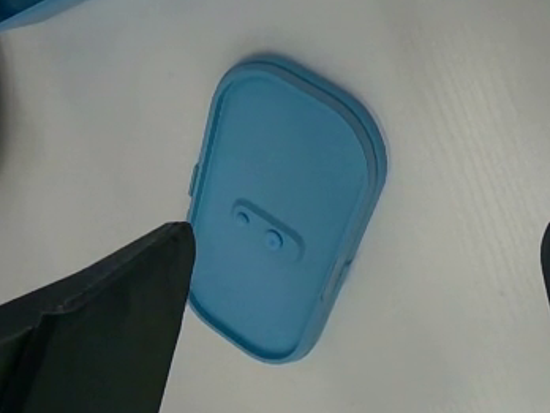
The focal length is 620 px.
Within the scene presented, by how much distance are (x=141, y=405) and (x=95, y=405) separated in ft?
0.07

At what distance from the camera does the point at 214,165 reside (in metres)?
0.35

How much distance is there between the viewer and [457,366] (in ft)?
1.03

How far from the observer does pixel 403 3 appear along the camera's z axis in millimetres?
250

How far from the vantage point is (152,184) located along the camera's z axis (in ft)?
1.29

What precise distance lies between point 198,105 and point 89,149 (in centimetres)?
10.7

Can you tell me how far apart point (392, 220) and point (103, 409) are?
0.21 m

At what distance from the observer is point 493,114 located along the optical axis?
246 mm

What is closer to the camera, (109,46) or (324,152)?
(324,152)

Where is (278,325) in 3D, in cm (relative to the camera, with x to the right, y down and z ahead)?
(0.3, 6.8, 37.0)

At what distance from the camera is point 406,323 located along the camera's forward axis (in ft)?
1.06

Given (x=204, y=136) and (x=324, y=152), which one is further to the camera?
(x=204, y=136)

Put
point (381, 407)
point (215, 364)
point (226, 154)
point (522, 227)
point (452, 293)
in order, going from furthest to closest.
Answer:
point (215, 364) → point (381, 407) → point (226, 154) → point (452, 293) → point (522, 227)

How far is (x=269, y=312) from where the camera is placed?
0.37m

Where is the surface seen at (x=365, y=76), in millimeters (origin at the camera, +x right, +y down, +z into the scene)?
(41, -59, 275)

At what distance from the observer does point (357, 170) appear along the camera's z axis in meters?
0.29

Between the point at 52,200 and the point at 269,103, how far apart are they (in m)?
0.23

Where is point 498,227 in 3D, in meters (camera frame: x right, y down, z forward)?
(0.100, 0.010, 0.267)

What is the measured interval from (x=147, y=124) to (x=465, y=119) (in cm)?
19.5

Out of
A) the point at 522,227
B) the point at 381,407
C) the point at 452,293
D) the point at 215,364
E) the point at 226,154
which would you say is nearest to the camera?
the point at 522,227

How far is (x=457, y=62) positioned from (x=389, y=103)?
0.04m

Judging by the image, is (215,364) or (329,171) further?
(215,364)

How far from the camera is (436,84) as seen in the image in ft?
0.84
